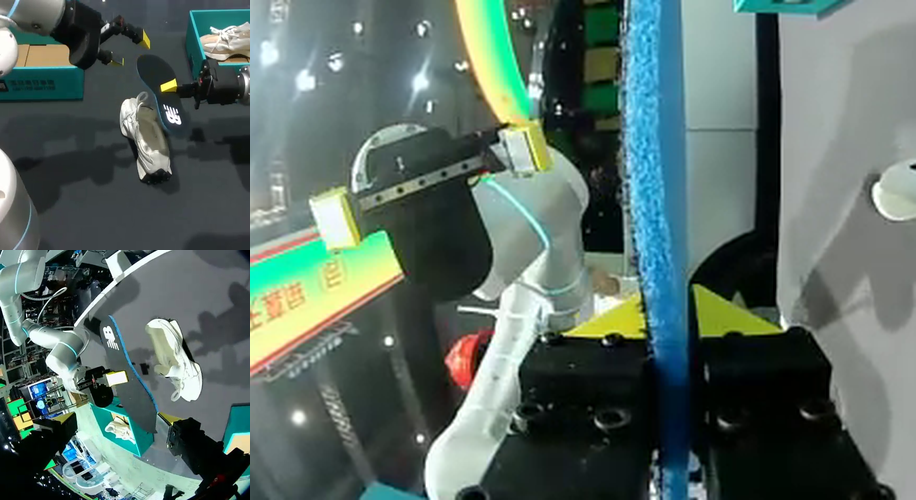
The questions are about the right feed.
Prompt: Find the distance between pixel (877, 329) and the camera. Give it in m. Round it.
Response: The camera is 0.5 metres from pixel (877, 329).

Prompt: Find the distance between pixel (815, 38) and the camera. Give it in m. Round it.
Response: The camera is 0.6 metres from pixel (815, 38).

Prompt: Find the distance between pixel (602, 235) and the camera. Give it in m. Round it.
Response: The camera is 2.8 metres from pixel (602, 235).

